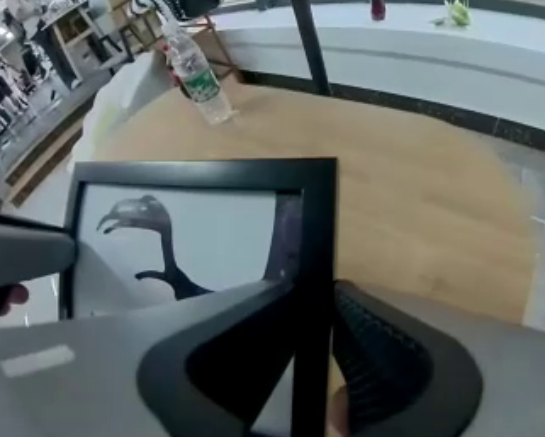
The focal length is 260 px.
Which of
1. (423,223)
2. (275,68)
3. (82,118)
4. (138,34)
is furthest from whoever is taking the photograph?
(82,118)

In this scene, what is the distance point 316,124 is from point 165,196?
1.115ft

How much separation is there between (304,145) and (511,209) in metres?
0.313

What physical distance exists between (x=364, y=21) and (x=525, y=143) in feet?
2.518

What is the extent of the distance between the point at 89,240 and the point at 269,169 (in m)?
0.140

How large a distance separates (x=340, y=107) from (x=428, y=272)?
0.315 m

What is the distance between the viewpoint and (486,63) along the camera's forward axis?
1.665ft

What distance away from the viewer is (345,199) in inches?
12.93

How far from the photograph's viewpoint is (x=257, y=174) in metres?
0.123

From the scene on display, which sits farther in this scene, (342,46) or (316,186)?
(342,46)

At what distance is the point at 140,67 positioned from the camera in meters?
1.187

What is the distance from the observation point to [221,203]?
0.132m

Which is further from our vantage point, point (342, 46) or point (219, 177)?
point (342, 46)

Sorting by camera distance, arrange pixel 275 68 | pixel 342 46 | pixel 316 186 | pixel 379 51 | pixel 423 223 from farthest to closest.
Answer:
pixel 275 68 > pixel 342 46 > pixel 379 51 > pixel 423 223 > pixel 316 186

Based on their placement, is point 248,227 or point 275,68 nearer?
point 248,227

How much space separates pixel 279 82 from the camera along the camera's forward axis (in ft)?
4.291

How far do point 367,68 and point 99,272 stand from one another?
41.12 inches

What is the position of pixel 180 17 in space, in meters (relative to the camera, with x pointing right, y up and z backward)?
(-0.451, 0.859, -0.911)

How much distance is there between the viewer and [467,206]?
25.6 cm

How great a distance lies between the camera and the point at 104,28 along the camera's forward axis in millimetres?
2047

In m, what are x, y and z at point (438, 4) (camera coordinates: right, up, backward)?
(0.617, 0.787, -0.615)

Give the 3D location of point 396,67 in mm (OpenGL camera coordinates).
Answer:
(447, 541, -750)

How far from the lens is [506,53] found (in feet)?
1.433
